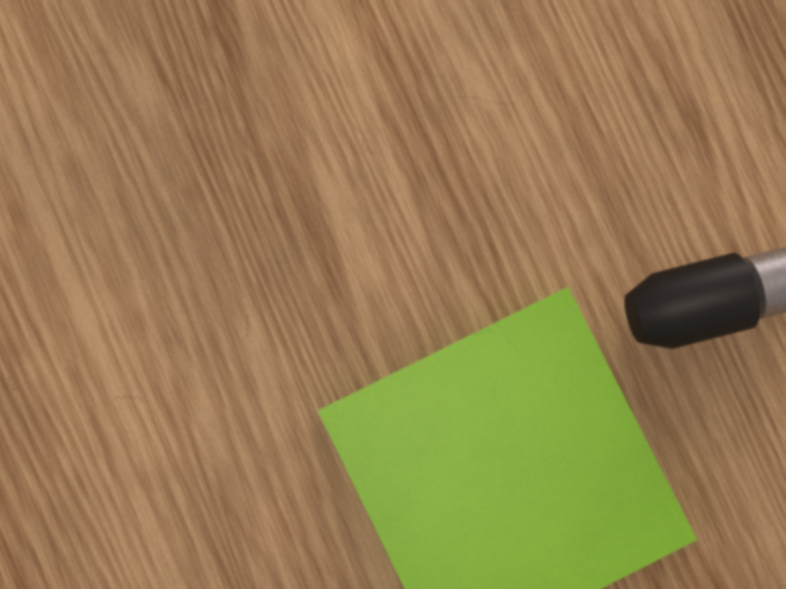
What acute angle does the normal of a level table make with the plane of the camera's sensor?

~84°

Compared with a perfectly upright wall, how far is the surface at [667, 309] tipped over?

~66°

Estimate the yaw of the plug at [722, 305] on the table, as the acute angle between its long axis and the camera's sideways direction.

~14°

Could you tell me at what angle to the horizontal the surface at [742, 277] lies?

~17°

